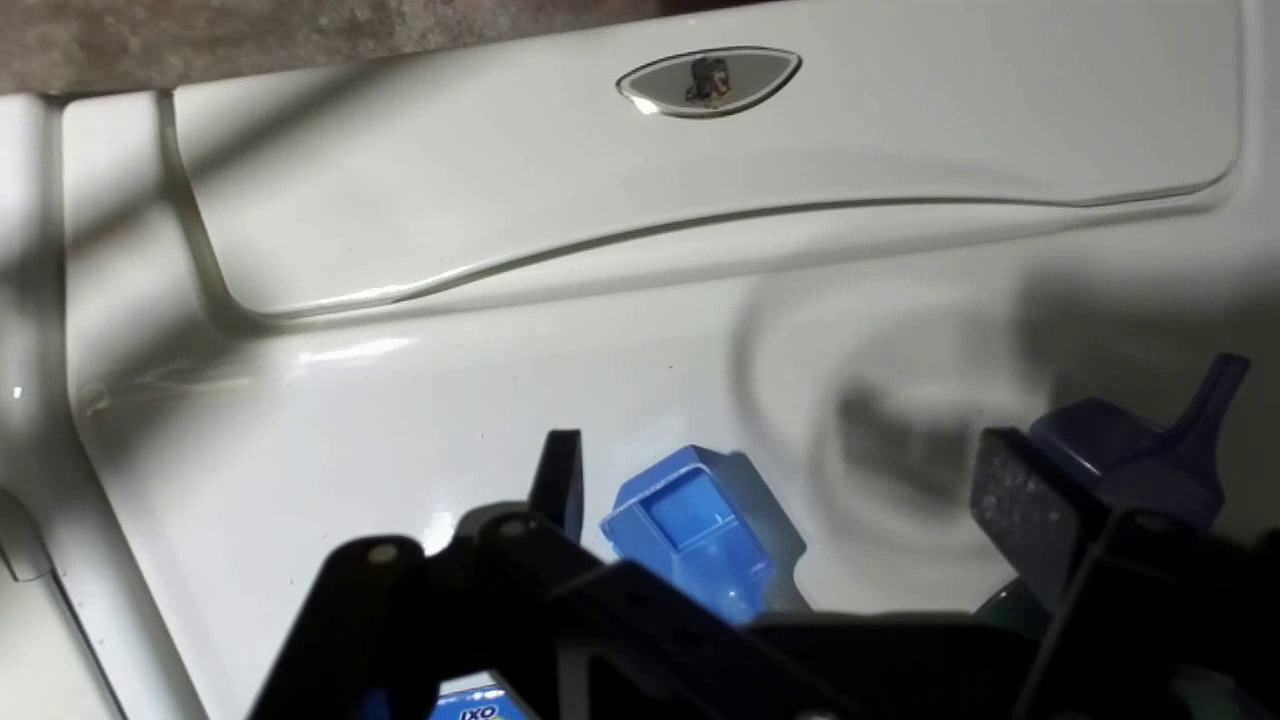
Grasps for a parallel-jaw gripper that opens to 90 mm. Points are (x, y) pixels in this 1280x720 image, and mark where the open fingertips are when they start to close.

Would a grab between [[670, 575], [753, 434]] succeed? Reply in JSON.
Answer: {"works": false, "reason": "slips"}

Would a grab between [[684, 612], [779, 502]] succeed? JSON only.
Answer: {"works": true}

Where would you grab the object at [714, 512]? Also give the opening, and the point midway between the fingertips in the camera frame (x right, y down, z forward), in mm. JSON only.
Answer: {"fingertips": [[643, 458], [776, 552]], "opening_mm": 89, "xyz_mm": [35, 75, 388]}

